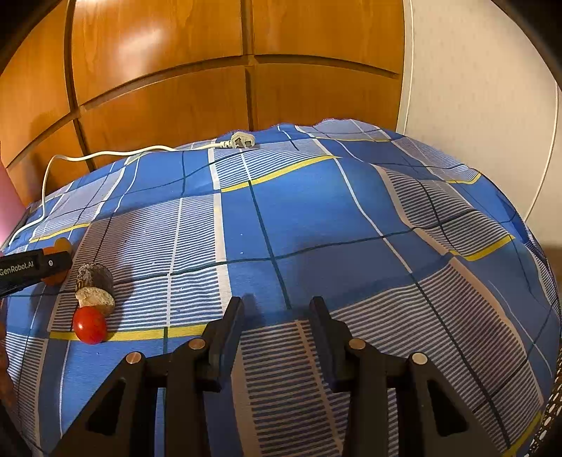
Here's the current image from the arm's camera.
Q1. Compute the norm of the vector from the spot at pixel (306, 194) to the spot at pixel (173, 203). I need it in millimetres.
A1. Approximately 141 millimetres

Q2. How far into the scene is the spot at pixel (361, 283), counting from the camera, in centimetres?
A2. Approximately 13.7 centimetres

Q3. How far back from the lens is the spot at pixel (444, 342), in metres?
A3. Approximately 0.097 metres

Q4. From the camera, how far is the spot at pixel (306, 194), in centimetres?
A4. Approximately 20.9 centimetres

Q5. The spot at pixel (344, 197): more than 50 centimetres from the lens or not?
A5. No

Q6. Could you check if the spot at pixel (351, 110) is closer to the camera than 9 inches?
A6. No

